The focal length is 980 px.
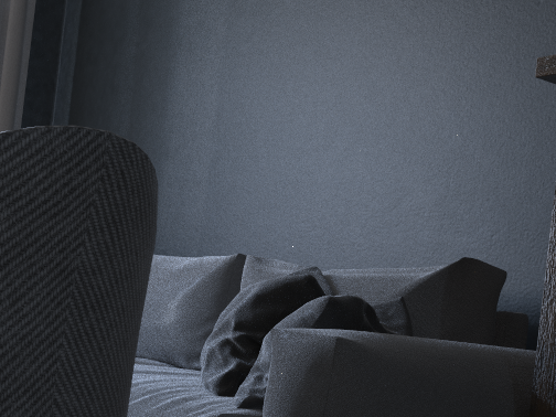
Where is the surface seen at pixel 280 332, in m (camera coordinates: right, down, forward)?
(0.01, 0.23, 1.84)

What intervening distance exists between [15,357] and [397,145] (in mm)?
1977

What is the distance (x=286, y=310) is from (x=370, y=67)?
1176mm

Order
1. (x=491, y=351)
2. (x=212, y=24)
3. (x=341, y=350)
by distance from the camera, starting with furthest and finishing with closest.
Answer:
(x=212, y=24) > (x=491, y=351) > (x=341, y=350)

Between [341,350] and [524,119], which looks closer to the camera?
[341,350]

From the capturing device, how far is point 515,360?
2074 millimetres

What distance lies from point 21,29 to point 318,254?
233 centimetres

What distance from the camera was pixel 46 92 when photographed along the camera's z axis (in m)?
5.06

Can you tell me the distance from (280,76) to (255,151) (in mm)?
276

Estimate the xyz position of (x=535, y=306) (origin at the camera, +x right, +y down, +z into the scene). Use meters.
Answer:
(0.64, 0.24, 2.48)

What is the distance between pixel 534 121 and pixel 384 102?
1.89ft

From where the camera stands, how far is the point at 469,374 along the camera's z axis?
192 centimetres

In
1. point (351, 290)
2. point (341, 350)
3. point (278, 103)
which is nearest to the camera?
point (341, 350)

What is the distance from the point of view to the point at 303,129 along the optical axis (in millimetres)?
3352

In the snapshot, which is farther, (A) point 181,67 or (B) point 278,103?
(A) point 181,67

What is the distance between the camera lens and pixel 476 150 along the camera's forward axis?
273 cm

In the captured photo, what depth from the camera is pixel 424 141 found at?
2.89 metres

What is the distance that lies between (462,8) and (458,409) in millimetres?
1371

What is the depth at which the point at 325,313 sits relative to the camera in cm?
195

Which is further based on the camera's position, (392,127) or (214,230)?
(214,230)

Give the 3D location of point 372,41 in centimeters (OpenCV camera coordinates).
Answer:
(29, -51, 314)

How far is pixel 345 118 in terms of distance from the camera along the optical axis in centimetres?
319

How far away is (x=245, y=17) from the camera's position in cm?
375
